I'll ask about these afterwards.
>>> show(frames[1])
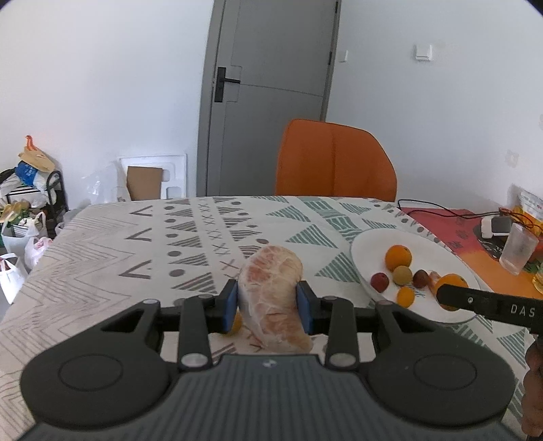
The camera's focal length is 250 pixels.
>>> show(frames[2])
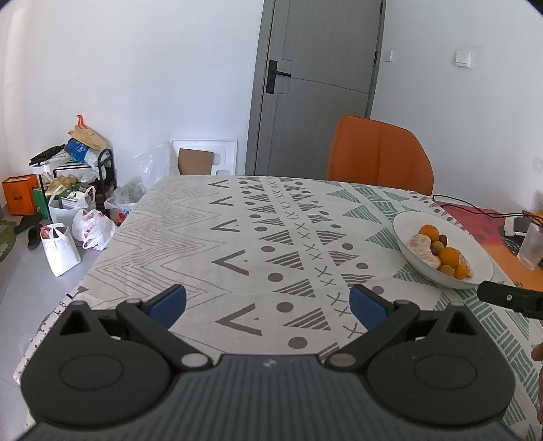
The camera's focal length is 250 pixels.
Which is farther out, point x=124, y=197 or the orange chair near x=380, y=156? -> Point x=124, y=197.
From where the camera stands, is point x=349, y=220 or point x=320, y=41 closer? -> Point x=349, y=220.
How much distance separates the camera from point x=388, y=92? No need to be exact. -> 56 inches.
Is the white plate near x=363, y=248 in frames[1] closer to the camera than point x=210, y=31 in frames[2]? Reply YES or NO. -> YES.
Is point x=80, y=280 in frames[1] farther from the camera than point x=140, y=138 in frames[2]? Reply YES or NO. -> NO.
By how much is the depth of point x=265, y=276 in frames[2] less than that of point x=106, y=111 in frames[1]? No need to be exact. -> 37 inches.
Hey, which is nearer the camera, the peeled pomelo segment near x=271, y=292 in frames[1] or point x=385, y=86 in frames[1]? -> The peeled pomelo segment near x=271, y=292 in frames[1].
